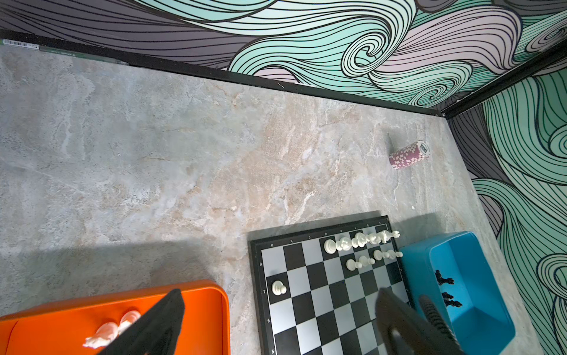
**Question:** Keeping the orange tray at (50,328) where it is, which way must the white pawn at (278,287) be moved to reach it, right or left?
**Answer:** left

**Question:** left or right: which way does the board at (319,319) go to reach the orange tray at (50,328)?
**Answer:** left

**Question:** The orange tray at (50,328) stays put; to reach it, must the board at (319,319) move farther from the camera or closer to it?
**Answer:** closer

